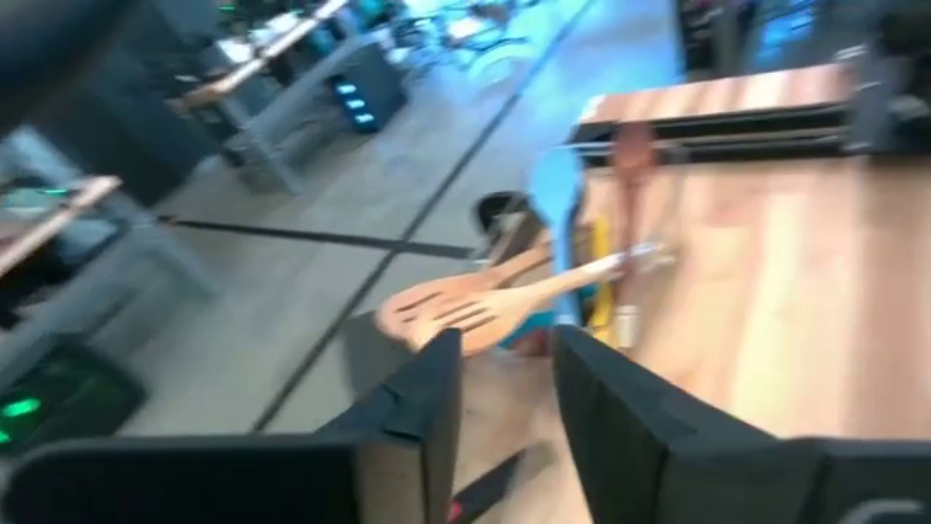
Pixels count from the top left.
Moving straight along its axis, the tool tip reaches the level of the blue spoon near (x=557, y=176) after 39.8 cm.
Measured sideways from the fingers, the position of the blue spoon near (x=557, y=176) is 8.2 cm right.
